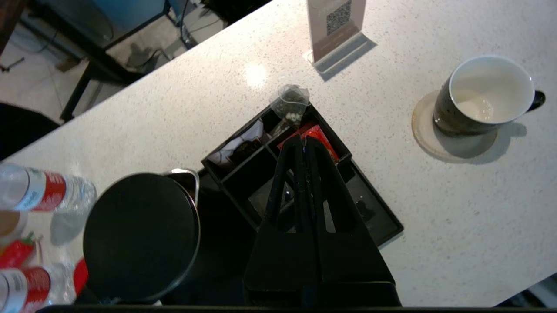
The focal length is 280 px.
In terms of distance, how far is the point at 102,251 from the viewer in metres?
0.279

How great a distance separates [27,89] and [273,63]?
1.972 metres

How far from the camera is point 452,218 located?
0.405 m

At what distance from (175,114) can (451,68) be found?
1.557 ft

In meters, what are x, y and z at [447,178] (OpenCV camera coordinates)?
(0.250, 0.030, 0.417)

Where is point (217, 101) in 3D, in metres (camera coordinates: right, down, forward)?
(-0.110, -0.103, 0.510)

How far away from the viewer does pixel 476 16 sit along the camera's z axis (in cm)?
46.2

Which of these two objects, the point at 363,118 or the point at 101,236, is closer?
the point at 101,236

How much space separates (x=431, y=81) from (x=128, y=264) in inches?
19.15

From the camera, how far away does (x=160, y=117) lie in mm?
521

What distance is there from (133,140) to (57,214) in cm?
18.8

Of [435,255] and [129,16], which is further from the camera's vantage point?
[129,16]

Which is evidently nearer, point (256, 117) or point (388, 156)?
point (256, 117)

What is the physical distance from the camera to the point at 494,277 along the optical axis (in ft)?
1.256

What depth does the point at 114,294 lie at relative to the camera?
26.9cm

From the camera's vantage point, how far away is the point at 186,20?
1386 millimetres

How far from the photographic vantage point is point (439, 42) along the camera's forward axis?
463 millimetres

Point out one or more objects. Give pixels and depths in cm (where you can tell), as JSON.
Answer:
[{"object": "cup", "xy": [487, 96], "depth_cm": 36.4}, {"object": "red packet", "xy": [320, 137]}, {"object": "clear tea bag", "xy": [290, 102]}]
